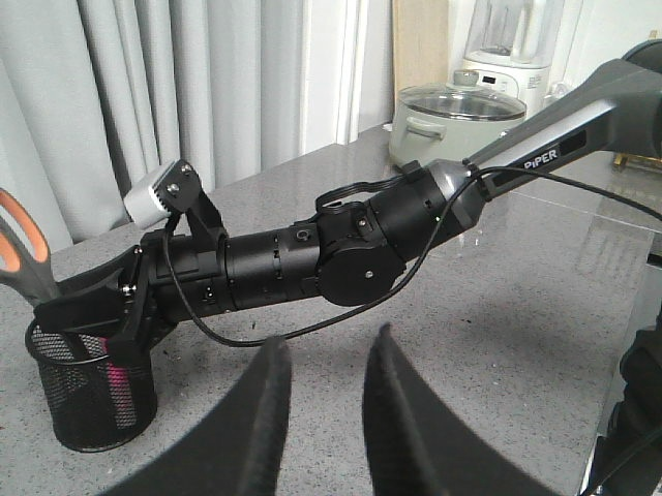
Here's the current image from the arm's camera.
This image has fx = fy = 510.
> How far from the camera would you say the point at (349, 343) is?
0.546 m from the camera.
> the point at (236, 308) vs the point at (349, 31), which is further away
The point at (349, 31) is further.
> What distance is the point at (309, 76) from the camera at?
I'd say 0.996 m.
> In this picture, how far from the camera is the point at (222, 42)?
0.805 m or so.
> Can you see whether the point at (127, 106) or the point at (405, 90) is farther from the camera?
The point at (405, 90) is further away.
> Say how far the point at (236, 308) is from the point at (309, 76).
0.721 m
